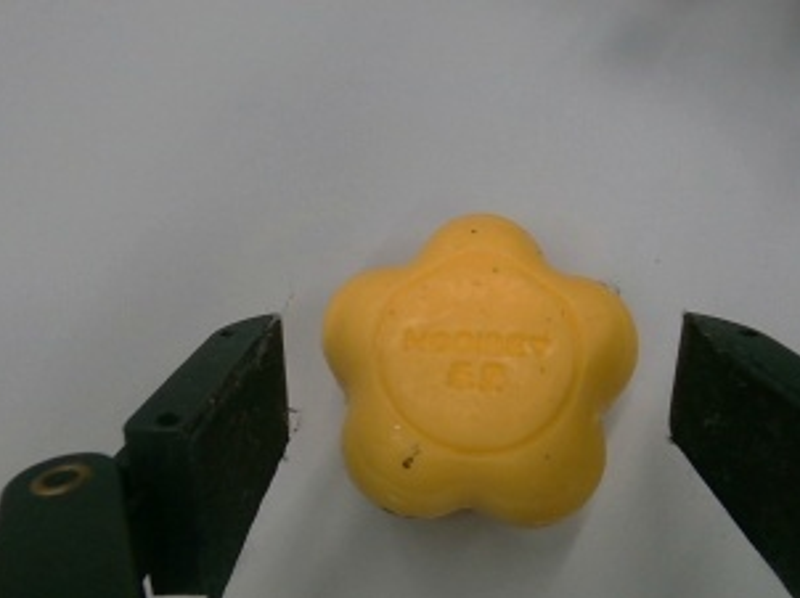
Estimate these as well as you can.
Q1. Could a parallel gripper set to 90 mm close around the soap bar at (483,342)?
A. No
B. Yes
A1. B. Yes

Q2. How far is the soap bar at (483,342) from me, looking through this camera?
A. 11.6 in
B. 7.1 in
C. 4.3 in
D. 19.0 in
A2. C. 4.3 in

